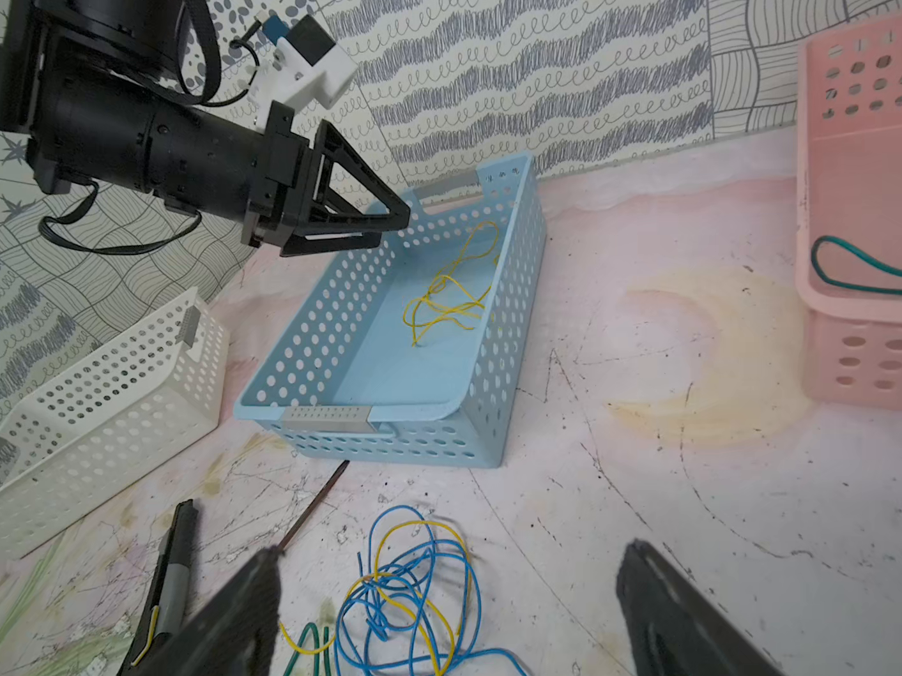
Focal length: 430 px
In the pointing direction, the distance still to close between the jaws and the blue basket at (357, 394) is 0.28 m.
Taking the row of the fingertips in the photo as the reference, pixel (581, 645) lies below it.
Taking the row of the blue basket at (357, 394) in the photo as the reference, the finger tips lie below it.
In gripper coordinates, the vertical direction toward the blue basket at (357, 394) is down.
